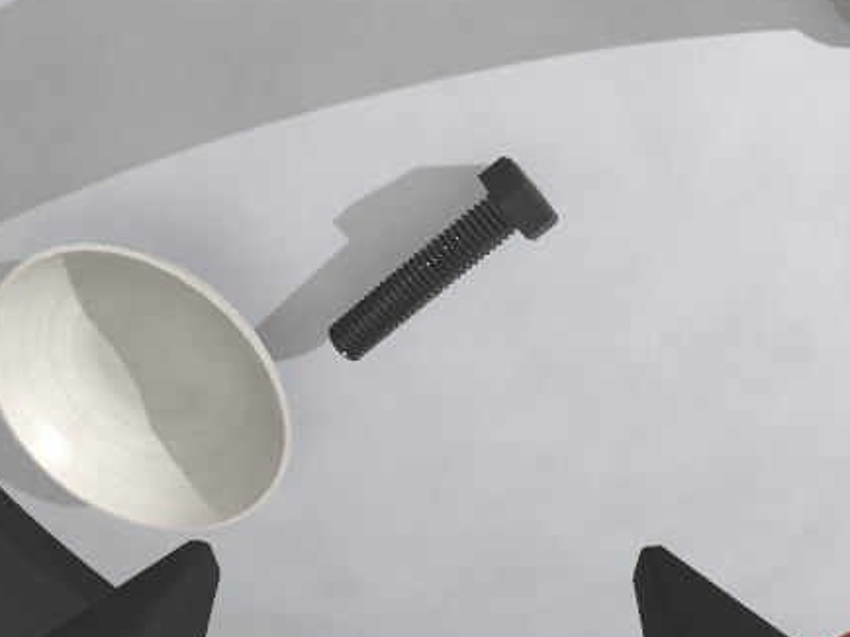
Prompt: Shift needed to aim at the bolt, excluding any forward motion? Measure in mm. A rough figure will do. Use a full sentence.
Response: The planar move that aligns the end effector with the bolt is 4 mm right and 10 mm up.

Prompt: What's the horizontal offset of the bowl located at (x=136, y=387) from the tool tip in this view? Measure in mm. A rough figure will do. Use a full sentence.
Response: Lining my fingers up with the bowl takes a sideways move of 159 mm left.

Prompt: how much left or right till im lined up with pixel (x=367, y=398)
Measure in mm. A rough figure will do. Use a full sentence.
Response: The lateral offset of pixel (x=367, y=398) from the gripper fingertips is 37 mm left.

